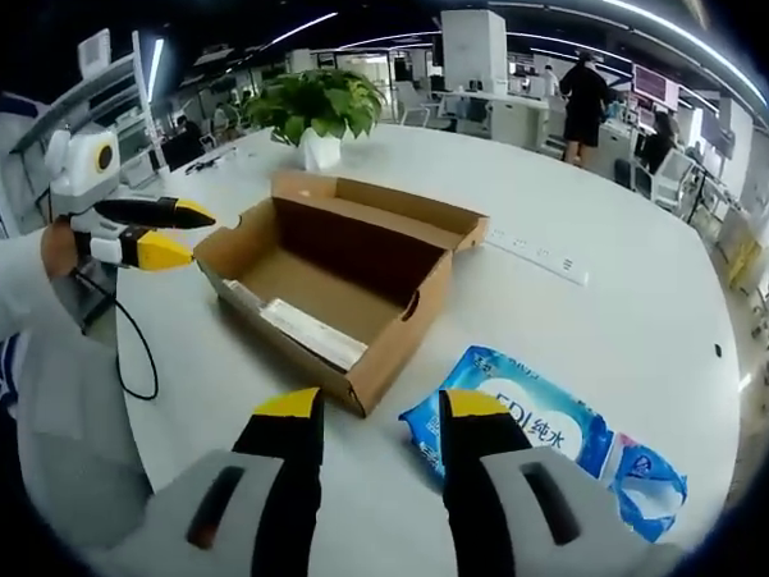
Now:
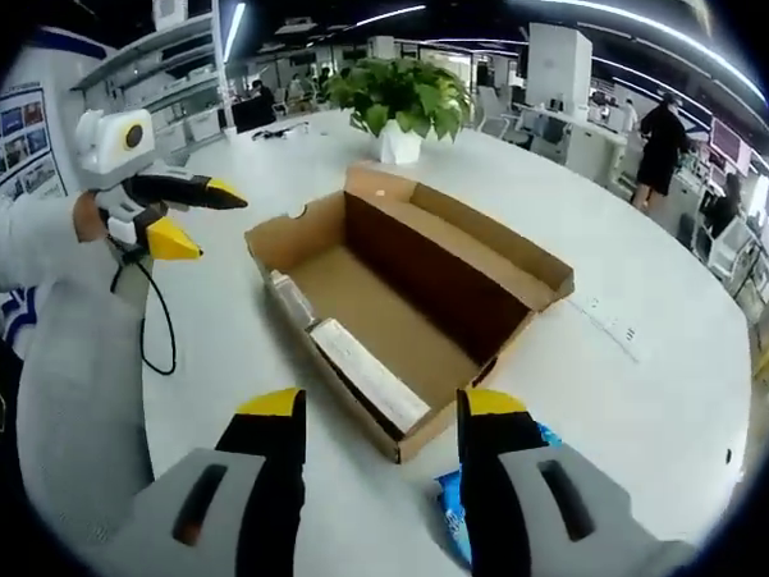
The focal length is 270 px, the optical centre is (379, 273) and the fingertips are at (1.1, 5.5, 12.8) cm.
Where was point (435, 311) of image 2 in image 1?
[369, 279]
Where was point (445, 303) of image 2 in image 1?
[375, 269]
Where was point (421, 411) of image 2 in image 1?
[361, 351]
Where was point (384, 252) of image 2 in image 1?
[316, 241]
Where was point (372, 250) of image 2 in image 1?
[307, 243]
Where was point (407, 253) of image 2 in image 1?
[334, 236]
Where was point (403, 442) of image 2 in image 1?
[349, 375]
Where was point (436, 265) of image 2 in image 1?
[363, 240]
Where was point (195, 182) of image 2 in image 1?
[162, 203]
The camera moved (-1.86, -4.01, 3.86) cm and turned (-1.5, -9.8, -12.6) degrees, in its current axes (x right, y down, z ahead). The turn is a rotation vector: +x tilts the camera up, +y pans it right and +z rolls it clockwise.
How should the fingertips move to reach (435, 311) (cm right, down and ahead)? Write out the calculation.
In image 1: (369, 279)
Lens distortion: small
Corrected for the turn = (369, 279) rotated by (1.5, 9.8, 12.6) degrees = (415, 275)
Parallax in y = 275 - 311 = -36 px
Pixels from centre = 275 - 273 = 2 px
Depth = (focal length · move down - pixels from centre · move ahead) / parallax = (270 · (-4.01) - 2 · 3.86) / (-36) = (-1082.7 - 7.72) / (-36) = -1090.42 / (-36) = 30.3 cm
Right of the camera ≈ 6.4 cm
Down from the camera ≈ 4.4 cm
Offset = (right, down, depth) - fingertips = (6.4, 4.4, 30.3) - (1.1, 5.5, 12.8) = (5.3, -1.1, 17.5) cm
Would the fingertips close on that exact spot? no
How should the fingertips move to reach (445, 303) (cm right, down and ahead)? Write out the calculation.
In image 1: (375, 269)
Lens distortion: small
Corrected for the turn = (375, 269) rotated by (1.5, 9.8, 12.6) degrees = (423, 266)
Parallax in y = 266 - 303 = -37 px
Pixels from centre = 266 - 273 = -7 px
Depth = (focal length · move down - pixels from centre · move ahead) / parallax = (270 · (-4.01) - (-7) · 3.86) / (-37) = (-1082.7 - (-27.02)) / (-37) = -1055.68 / (-37) = 28.5 cm
Right of the camera ≈ 7.2 cm
Down from the camera ≈ 3.3 cm
Offset = (right, down, depth) - fingertips = (7.2, 3.3, 28.5) - (1.1, 5.5, 12.8) = (6.1, -2.2, 15.7) cm
Would the fingertips close on that exact spot? no
